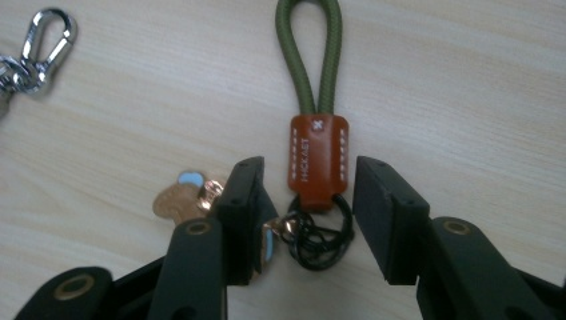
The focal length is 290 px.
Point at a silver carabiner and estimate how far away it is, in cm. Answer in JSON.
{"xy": [42, 70], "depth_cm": 14.5}
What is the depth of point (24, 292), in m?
0.141
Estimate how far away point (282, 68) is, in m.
0.139
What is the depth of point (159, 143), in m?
0.141
